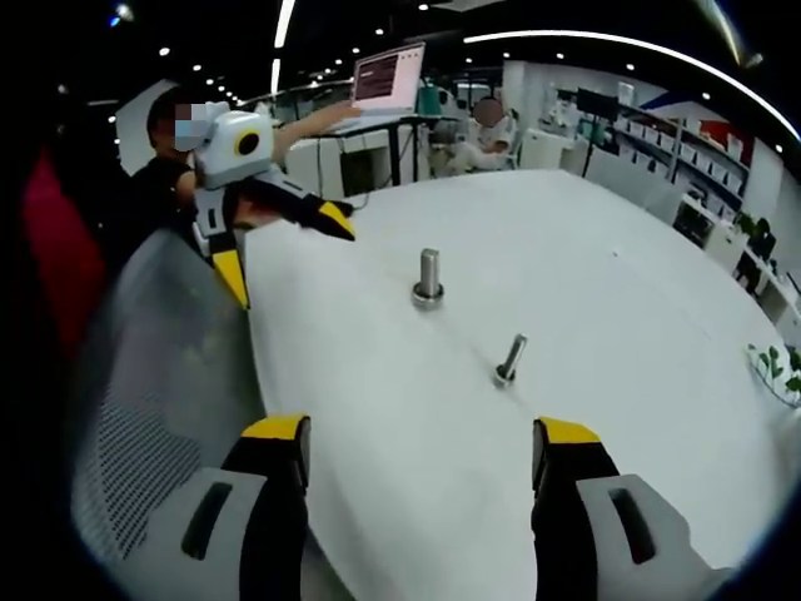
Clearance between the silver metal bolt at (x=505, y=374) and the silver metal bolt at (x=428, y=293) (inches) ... 4.0 inches
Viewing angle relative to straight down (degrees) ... 48°
